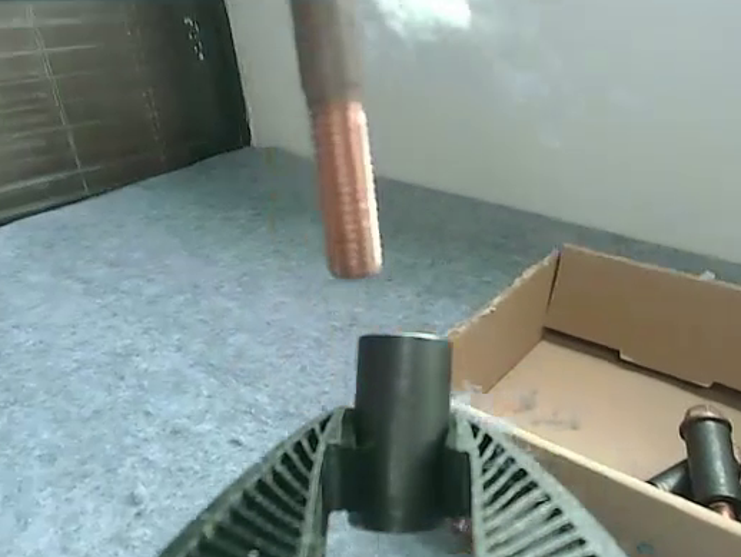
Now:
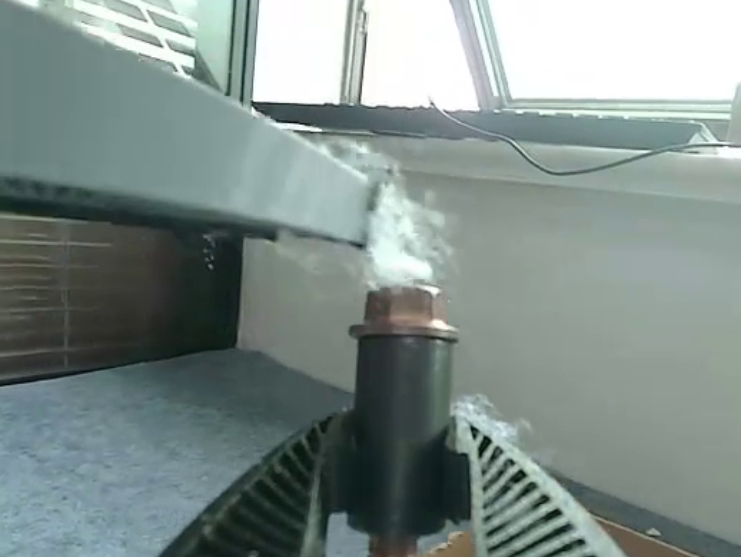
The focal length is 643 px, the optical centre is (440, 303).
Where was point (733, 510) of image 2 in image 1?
out of view
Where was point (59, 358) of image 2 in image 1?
[77, 181]
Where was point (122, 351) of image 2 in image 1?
[139, 164]
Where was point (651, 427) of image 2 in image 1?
[704, 166]
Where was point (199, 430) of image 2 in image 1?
[232, 233]
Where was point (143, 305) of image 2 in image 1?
[146, 112]
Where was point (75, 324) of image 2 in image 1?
[82, 142]
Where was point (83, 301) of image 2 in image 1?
[83, 116]
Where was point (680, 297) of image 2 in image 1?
[738, 5]
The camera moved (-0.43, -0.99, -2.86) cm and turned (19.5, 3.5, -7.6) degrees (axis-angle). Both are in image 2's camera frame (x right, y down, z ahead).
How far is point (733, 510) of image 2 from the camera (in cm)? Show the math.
Match in image 1: out of view, so can't triangulate
Depth: about 46.1 cm
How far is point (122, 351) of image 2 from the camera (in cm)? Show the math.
Match in image 1: (139, 164)
Lens distortion: small
Corrected for the turn = (139, 164) rotated by (-19.5, -3.5, 7.6) degrees = (105, 343)
Shift in x = 105 - 122 = -17 px
Pixels from centre = 105 - 440 = -335 px
Depth = (focal length * move right - pixels from centre * move ahead) / shift = (643 * (-0.43) - (-335) * (-2.86)) / (-17) = (-276.49 - 958.1) / (-17) = -1234.59 / (-17) = 72.6 cm
